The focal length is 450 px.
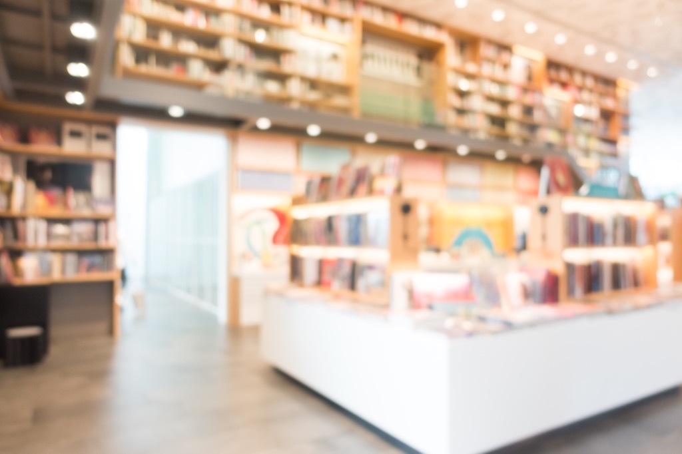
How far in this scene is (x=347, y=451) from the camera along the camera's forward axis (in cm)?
265

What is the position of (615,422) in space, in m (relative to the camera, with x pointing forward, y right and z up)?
(3.06, 1.86, -1.33)

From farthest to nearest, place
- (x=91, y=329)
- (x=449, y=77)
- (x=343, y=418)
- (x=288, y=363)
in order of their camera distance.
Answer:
1. (x=449, y=77)
2. (x=91, y=329)
3. (x=288, y=363)
4. (x=343, y=418)

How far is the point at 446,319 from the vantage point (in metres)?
2.74

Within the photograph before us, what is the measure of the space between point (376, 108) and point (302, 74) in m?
1.31

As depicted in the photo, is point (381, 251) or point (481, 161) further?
point (481, 161)

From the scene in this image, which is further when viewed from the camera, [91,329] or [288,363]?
[91,329]

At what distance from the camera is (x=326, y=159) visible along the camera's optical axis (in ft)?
24.6

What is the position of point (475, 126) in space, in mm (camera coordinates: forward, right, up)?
(8766, 2608, 1948)

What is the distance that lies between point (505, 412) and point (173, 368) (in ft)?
10.3

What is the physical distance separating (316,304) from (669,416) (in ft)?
8.62

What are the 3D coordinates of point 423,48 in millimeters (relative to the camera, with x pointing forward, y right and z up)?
(9047, 1650, 3587)

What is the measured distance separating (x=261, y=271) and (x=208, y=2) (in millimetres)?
3985

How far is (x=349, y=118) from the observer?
6.80 meters

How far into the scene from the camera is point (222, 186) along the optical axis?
698 cm

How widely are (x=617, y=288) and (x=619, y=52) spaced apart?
8.12 metres

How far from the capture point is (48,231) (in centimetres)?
556

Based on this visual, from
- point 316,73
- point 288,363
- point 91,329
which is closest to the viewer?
point 288,363

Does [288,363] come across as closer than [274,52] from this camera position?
Yes

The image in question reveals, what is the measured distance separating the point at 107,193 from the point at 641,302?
597 centimetres

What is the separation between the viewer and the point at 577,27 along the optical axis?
28.0 ft

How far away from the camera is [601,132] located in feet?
36.1

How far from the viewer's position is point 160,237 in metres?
11.2
